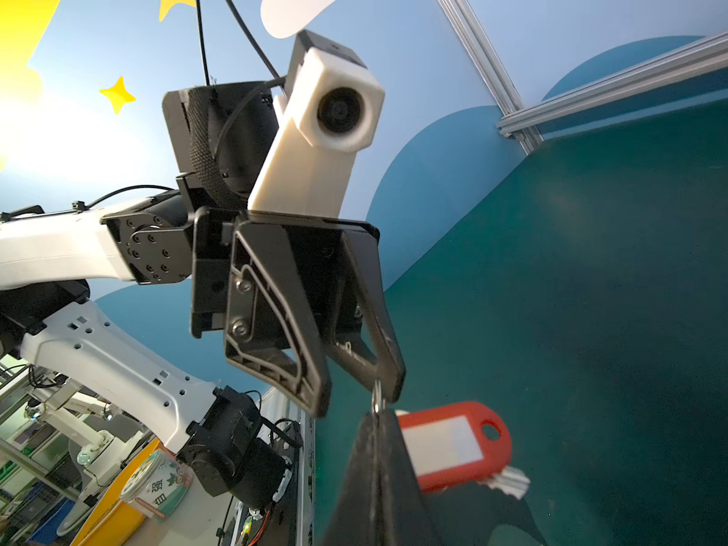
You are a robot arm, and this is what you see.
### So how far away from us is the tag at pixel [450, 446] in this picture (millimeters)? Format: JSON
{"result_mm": 85}

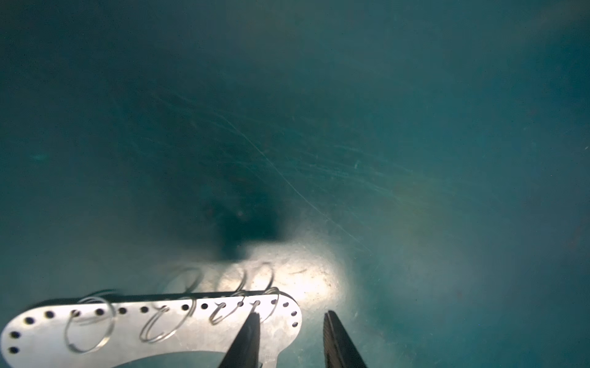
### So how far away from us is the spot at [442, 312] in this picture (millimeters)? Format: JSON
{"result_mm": 170}

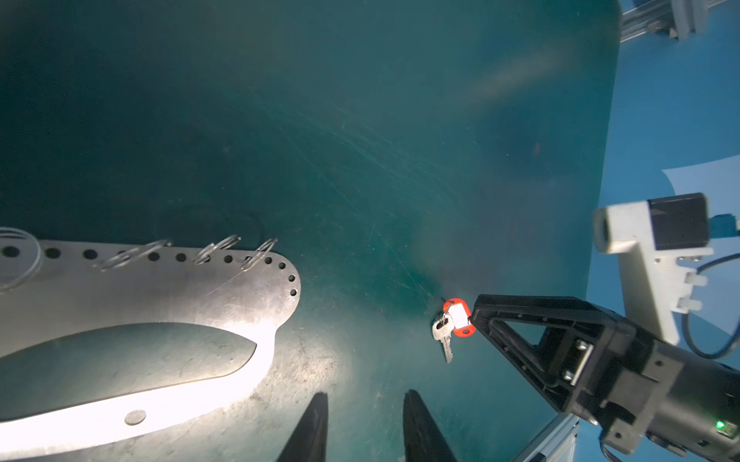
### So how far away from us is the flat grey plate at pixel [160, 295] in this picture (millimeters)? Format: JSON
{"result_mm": 119}

